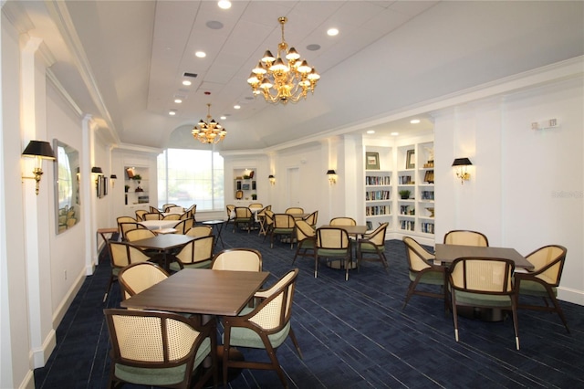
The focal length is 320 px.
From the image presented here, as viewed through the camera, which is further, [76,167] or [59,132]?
[76,167]

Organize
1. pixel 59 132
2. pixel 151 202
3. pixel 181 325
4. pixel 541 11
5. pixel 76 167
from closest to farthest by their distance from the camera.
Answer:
pixel 181 325, pixel 541 11, pixel 59 132, pixel 76 167, pixel 151 202

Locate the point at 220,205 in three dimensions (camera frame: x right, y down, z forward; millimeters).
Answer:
(-3435, 503, 15180)

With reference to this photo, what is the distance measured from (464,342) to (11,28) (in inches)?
193

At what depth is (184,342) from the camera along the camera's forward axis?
206 centimetres

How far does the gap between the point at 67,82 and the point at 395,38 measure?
15.9 ft

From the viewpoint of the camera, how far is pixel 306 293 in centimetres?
483

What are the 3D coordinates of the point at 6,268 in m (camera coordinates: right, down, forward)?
(-2.03, 0.52, 2.25)

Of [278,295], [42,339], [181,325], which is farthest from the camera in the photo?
[42,339]

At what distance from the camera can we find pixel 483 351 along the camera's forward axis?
312 centimetres

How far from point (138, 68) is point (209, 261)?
388 centimetres

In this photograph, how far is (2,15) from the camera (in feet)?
7.38

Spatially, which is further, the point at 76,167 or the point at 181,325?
the point at 76,167

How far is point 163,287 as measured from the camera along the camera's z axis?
2746mm

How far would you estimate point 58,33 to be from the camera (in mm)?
2836

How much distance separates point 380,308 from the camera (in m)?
4.23

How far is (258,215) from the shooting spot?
11.0 meters

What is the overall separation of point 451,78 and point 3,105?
5.76 metres

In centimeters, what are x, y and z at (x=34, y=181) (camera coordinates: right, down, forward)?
(-241, -12, 296)

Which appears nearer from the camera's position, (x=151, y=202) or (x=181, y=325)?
(x=181, y=325)

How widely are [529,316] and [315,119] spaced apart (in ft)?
21.5

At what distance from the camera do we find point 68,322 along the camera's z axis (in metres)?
3.90

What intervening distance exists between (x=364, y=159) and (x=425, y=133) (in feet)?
5.60
